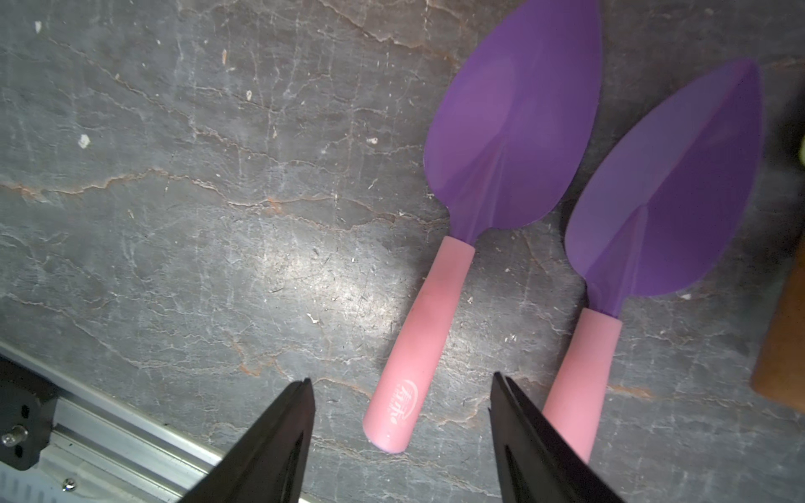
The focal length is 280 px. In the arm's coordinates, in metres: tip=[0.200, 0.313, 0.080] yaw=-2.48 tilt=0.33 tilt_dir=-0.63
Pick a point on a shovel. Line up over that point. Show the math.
Shovel: at (418, 343)
Where the gripper would land: (407, 339)
Offset right in the picture ~ 0.006 m
Offset up in the picture ~ -0.002 m
Picture right, in the arm's axes = (cos(yaw), sin(yaw)) = (cos(-2.48), sin(-2.48)) = (-0.789, -0.614)
Picture up, in the arm's axes = (-sin(yaw), cos(yaw)) = (0.614, -0.789)
Move = offset right * picture right + offset up * picture up = 0.006 * (-0.789, -0.614) + (-0.002) * (0.614, -0.789) = (-0.006, -0.002) m
Target = tip + move = (0.200, 0.313) + (-0.006, -0.002) = (0.194, 0.311) m
Distance to move = sqrt((-0.006)**2 + (-0.002)**2) = 0.006 m
Lined up to begin with (within 0.02 m)? 0.006 < 0.02, so yes
